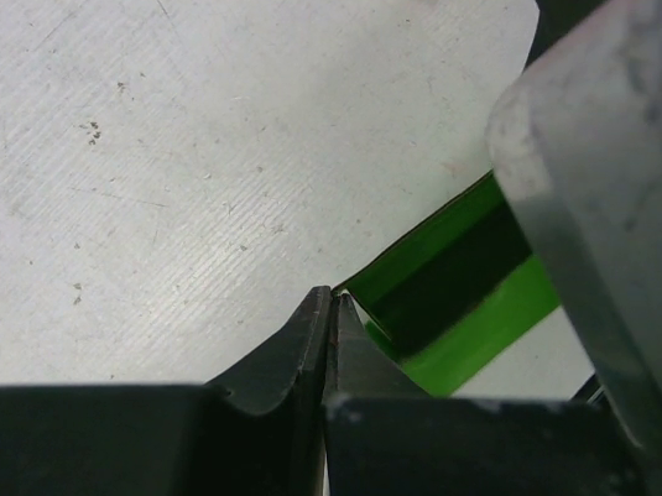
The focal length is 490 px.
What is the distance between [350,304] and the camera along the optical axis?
0.420 ft

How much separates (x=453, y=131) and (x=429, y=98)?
21 millimetres

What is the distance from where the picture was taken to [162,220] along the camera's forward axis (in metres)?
0.239

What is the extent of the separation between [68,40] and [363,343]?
0.756ft

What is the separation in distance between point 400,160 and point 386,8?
78 millimetres

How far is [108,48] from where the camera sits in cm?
24.1

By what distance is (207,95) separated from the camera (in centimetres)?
24.2

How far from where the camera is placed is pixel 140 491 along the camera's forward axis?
30mm

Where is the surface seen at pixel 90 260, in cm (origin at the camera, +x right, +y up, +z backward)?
(-11.6, -0.6, -23.8)

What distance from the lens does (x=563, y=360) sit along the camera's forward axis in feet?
0.795

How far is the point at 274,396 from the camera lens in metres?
0.071

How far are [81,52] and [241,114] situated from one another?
84mm

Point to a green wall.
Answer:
(449, 291)

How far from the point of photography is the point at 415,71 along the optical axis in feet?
0.803

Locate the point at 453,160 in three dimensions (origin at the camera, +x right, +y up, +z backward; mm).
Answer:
(62, 44, -244)
